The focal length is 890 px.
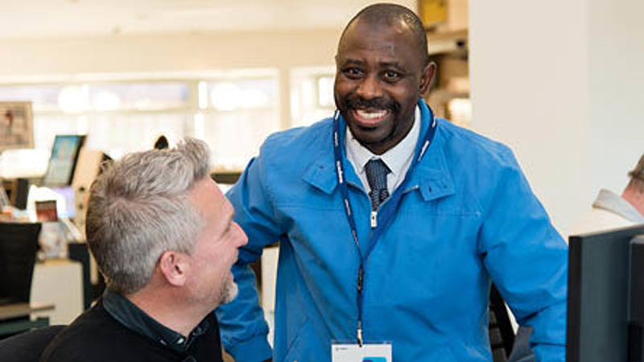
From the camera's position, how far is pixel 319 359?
6.04 feet

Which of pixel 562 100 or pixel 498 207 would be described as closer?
pixel 498 207

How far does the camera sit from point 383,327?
1754 mm

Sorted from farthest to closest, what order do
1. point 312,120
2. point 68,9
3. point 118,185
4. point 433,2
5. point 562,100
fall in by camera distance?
1. point 312,120
2. point 68,9
3. point 433,2
4. point 562,100
5. point 118,185

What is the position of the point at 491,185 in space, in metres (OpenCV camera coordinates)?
(0.33, 0.01, 1.72)

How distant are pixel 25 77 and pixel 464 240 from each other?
15674 millimetres

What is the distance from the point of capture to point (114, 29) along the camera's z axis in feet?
49.2

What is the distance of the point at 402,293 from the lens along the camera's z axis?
172 cm

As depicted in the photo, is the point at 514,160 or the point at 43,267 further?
the point at 43,267

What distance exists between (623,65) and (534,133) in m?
0.40

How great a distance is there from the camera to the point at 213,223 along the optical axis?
65.5 inches

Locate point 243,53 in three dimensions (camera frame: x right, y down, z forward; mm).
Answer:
(-1418, -2305, 16109)

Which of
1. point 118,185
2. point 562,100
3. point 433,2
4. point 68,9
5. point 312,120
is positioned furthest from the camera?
point 312,120

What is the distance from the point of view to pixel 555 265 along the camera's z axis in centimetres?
169

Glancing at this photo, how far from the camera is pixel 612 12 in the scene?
3189 millimetres

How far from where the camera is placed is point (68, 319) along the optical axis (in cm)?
588

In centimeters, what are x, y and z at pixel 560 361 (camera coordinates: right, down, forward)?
(44, 33, 163)

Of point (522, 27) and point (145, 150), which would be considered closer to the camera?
point (145, 150)

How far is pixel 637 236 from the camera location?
1.10 metres

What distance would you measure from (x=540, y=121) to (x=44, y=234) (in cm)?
392

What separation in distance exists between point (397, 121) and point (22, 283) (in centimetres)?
353

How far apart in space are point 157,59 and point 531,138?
13.4m

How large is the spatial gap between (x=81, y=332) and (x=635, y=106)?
7.74ft
